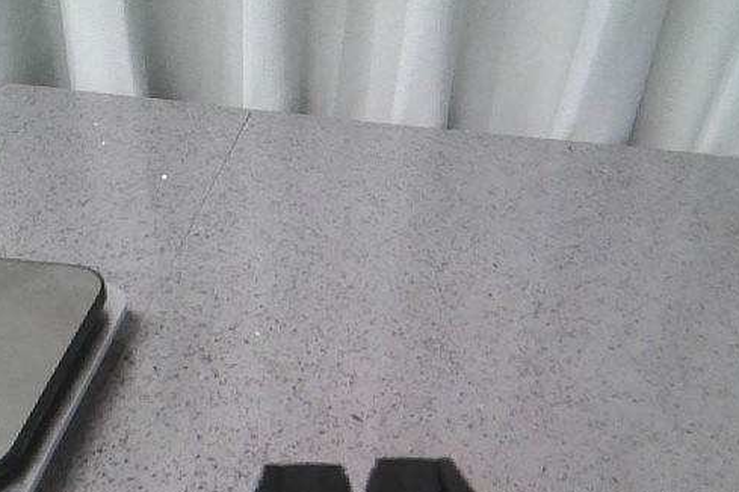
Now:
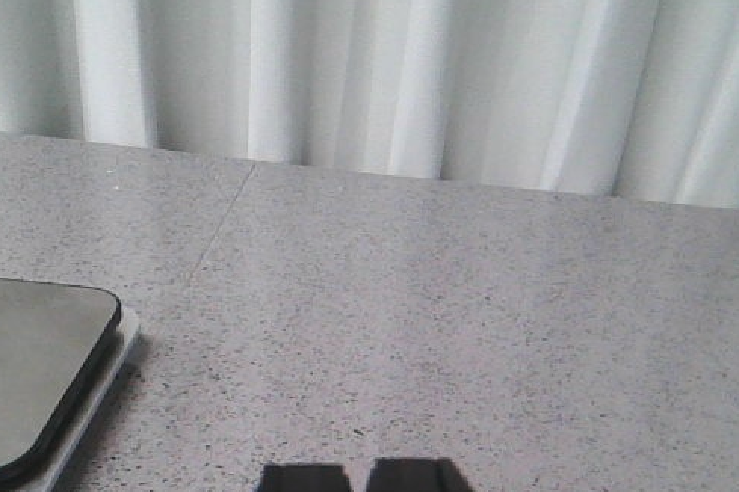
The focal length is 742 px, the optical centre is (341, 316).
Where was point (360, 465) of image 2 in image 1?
[359, 456]
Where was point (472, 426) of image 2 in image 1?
[476, 410]
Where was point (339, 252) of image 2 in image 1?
[338, 214]
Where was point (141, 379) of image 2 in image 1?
[129, 362]
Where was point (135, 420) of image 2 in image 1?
[122, 408]
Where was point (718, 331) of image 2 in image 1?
[737, 298]
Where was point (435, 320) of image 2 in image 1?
[439, 290]
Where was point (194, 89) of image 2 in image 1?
[184, 32]
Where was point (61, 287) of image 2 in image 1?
[41, 264]
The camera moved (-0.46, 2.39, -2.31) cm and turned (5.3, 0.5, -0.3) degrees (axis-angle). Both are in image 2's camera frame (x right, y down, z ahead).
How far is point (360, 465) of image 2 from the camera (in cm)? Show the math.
Match in image 1: (359, 456)
Lens distortion: small
Corrected for the turn = (359, 456) rotated by (-5.3, -0.5, 0.3) degrees = (352, 529)
Shift in y = 529 − 465 = 64 px
Pixels from centre = 529 − 316 = 213 px
Depth = (focal length × move down − pixels from centre × move ahead) ÷ shift = (742 × 2.39 − 213 × (-2.31)) ÷ 64 = (1773.38 − (-492.03)) ÷ 64 = 2265.41 ÷ 64 = 35.4 cm
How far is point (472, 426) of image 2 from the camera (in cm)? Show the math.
Match in image 1: (476, 410)
Lens distortion: small
Corrected for the turn = (476, 410) rotated by (-5.3, -0.5, 0.3) degrees = (471, 481)
Shift in y = 481 − 426 = 55 px
Pixels from centre = 481 − 316 = 165 px
Depth = (focal length × move down − pixels from centre × move ahead) ÷ shift = (742 × 2.39 − 165 × (-2.31)) ÷ 55 = (1773.38 − (-381.15)) ÷ 55 = 2154.53 ÷ 55 = 39.2 cm
